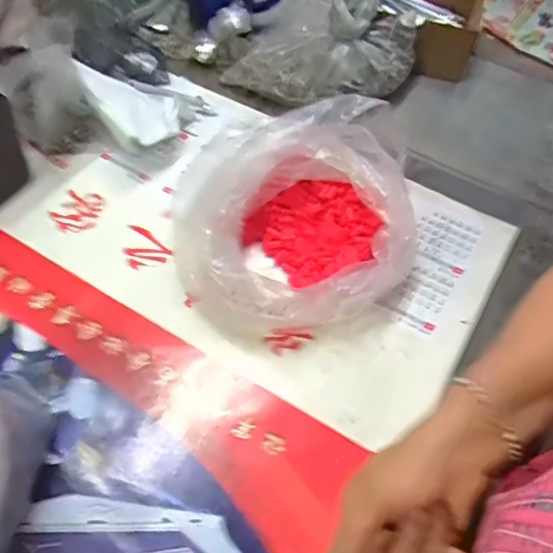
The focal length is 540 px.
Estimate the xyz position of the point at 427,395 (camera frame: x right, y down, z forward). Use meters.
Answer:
(0.132, 0.104, 0.476)

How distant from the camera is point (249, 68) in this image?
2.106ft

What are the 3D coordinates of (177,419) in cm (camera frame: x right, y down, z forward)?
(-8.2, 11.8, 44.7)

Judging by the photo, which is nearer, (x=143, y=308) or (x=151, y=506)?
(x=151, y=506)

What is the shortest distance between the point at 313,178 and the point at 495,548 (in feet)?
1.160

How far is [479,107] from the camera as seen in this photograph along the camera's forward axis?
660mm

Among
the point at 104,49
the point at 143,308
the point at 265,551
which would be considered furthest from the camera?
the point at 104,49

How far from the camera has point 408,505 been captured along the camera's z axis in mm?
331

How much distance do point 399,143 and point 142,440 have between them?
0.389m

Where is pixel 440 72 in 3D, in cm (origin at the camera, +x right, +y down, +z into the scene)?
(20.8, -25.9, 69.6)

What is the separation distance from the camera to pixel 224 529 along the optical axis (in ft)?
1.323

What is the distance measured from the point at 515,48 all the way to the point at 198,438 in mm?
624

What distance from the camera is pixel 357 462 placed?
425 millimetres

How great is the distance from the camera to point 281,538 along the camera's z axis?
40.1 centimetres

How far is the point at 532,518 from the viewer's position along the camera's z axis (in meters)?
0.287

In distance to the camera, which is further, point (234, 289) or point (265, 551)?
point (234, 289)

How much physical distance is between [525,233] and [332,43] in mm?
300

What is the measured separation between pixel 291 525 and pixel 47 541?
18.0cm

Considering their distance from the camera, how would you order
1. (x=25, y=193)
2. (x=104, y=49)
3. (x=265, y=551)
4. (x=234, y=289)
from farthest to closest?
(x=104, y=49), (x=25, y=193), (x=234, y=289), (x=265, y=551)

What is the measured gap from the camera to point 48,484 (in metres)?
0.417

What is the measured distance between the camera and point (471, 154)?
24.20 inches

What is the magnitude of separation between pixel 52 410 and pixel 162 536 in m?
0.133

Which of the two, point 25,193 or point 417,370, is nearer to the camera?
point 417,370
